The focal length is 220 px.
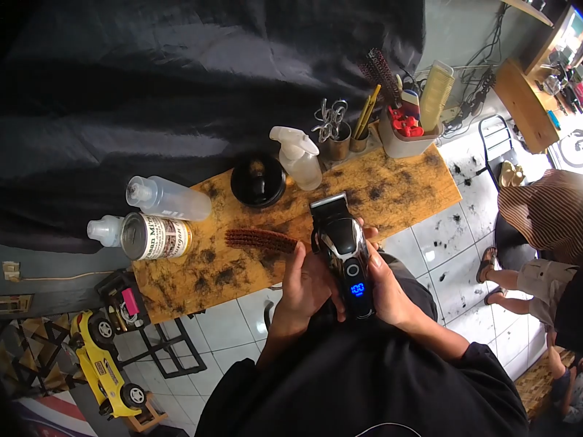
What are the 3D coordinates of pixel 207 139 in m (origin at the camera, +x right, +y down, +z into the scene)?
(-0.130, -0.120, 0.311)

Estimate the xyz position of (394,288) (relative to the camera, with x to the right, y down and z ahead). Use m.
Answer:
(0.111, 0.076, 0.216)

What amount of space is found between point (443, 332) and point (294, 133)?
13.56 inches

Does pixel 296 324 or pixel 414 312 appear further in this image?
pixel 296 324

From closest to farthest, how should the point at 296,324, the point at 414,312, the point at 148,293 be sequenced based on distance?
the point at 414,312 < the point at 296,324 < the point at 148,293

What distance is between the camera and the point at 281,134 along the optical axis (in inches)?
9.18

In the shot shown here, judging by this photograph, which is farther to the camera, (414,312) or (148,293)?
(148,293)

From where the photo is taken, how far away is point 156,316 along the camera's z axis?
0.450 meters

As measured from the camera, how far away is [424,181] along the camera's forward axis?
0.372 m

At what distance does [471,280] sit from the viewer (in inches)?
40.85

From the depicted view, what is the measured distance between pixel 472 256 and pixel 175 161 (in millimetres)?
1548

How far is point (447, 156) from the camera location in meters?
1.191

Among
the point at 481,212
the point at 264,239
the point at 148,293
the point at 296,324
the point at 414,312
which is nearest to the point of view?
the point at 414,312

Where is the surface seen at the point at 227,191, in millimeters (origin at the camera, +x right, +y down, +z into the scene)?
(-132, -56, 444)

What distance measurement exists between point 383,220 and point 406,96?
0.221m

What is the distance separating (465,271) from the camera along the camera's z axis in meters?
1.060

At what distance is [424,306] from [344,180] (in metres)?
0.314

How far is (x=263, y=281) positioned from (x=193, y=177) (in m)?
0.242

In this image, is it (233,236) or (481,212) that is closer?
(233,236)

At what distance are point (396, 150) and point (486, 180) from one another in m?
1.289

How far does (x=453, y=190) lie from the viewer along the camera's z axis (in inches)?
14.08

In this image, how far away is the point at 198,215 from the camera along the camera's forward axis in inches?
17.60

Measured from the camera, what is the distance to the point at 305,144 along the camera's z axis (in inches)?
9.46
